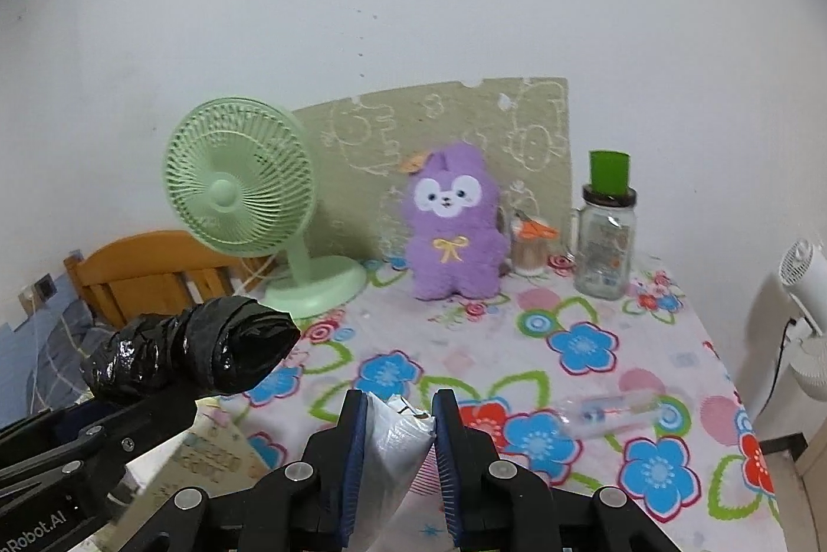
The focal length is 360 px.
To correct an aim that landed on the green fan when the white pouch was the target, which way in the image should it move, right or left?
right
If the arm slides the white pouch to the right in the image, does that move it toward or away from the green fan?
away from
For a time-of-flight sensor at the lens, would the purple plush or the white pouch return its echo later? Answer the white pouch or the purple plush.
the purple plush
